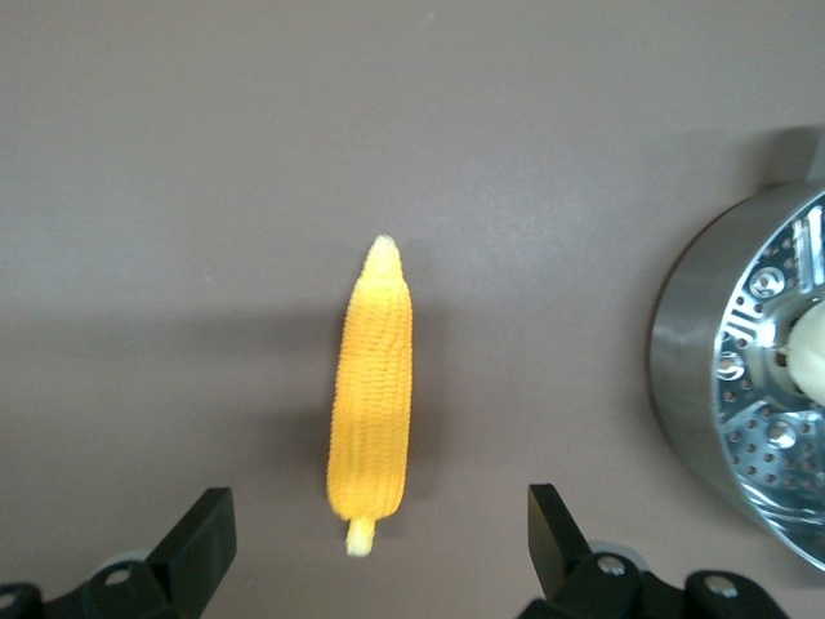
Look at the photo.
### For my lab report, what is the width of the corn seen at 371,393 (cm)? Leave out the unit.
4.8

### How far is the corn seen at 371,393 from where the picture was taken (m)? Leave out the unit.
0.302

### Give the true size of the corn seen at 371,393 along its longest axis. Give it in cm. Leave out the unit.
20.8

